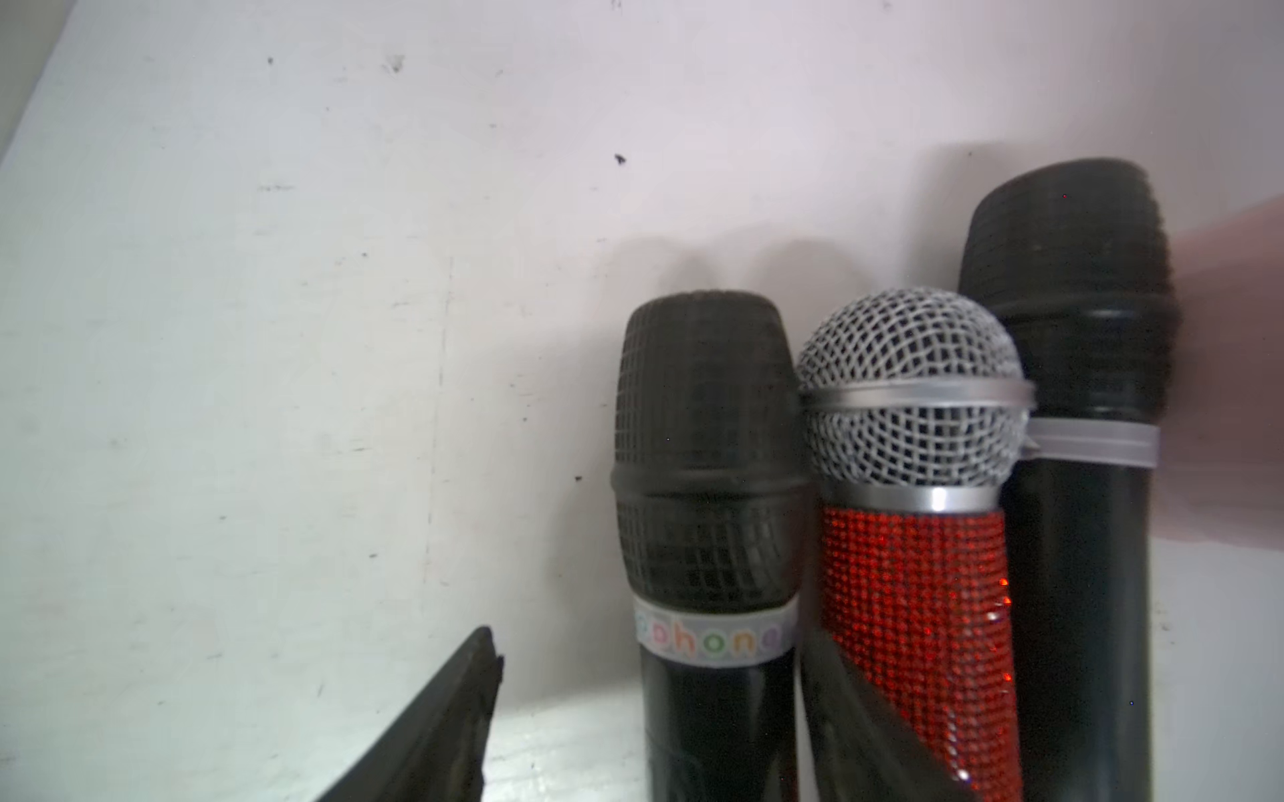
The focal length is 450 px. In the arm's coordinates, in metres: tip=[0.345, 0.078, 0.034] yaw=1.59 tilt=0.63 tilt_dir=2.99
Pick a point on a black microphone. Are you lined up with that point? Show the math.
Black microphone: pixel (705, 444)
Where the gripper would land if lowered straight down: (648, 655)
Gap right in the image: about 0.010 m
Gap up in the image: about 0.041 m
Image right, in the arm's axes = (cos(yaw), sin(yaw)) = (cos(1.59), sin(1.59)) = (-0.019, 1.000)
Image up, in the arm's axes = (-sin(yaw), cos(yaw)) = (-1.000, -0.019)
Move = gap right * image right + gap up * image up = 0.010 * (-0.019, 1.000) + 0.041 * (-1.000, -0.019) = (-0.041, 0.009) m
New position = tip + move = (0.345, 0.078) + (-0.041, 0.009) = (0.304, 0.087) m
Length of the move = sqrt((-0.041)^2 + 0.009^2) = 0.042 m
Lined up (within 0.02 m)? 0.042 >= 0.02, so no
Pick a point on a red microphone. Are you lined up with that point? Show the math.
Red microphone: pixel (910, 591)
Where the gripper would land if lowered straight down: (648, 655)
Gap right in the image: about 0.053 m
Gap up in the image: about 0.013 m
Image right, in the arm's axes = (cos(yaw), sin(yaw)) = (cos(1.59), sin(1.59)) = (-0.019, 1.000)
Image up, in the arm's axes = (-sin(yaw), cos(yaw)) = (-1.000, -0.019)
Move = gap right * image right + gap up * image up = 0.053 * (-0.019, 1.000) + 0.013 * (-1.000, -0.019) = (-0.014, 0.053) m
New position = tip + move = (0.345, 0.078) + (-0.014, 0.053) = (0.331, 0.131) m
Length of the move = sqrt((-0.014)^2 + 0.053^2) = 0.055 m
Lined up (within 0.02 m)? 0.055 >= 0.02, so no
